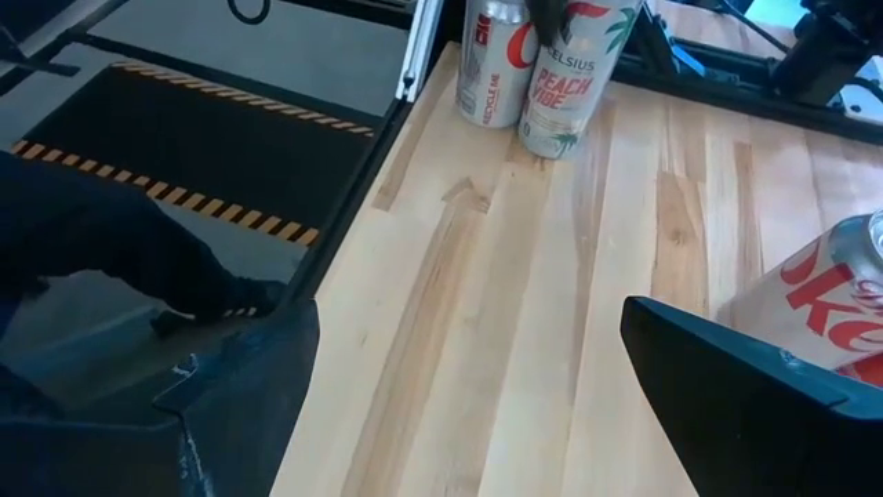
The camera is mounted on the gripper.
1. Please identify which of the Diet Coke can near (x=498, y=54) and the silver can near (x=810, y=309) is closest to the gripper fingertips.
the silver can
